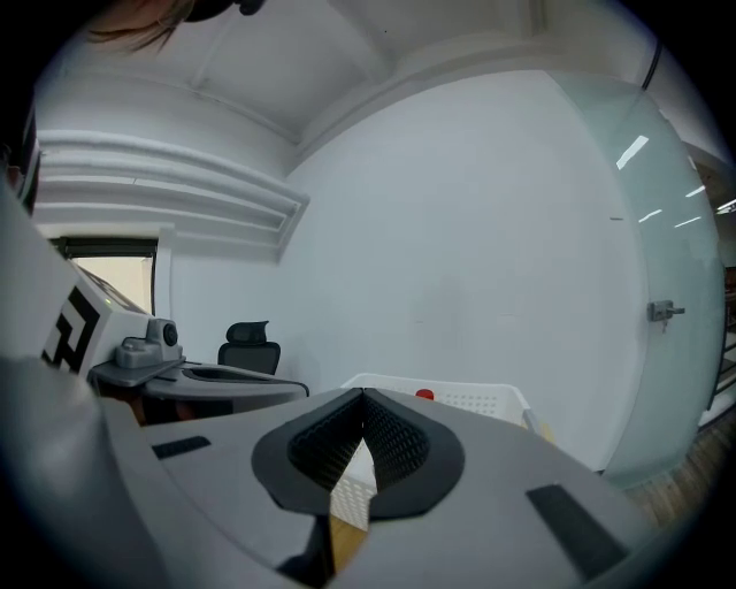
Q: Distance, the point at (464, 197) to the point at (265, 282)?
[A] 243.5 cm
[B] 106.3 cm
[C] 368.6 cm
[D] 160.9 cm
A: [D] 160.9 cm
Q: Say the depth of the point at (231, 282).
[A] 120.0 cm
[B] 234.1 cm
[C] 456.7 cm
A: [A] 120.0 cm
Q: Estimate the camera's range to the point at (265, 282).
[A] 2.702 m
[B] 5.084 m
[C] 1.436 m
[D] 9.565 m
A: [C] 1.436 m
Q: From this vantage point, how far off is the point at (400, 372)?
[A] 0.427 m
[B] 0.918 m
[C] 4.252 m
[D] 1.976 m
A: [B] 0.918 m
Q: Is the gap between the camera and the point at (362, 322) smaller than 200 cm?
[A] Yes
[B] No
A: [A] Yes
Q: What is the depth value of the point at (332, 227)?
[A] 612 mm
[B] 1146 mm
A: [B] 1146 mm
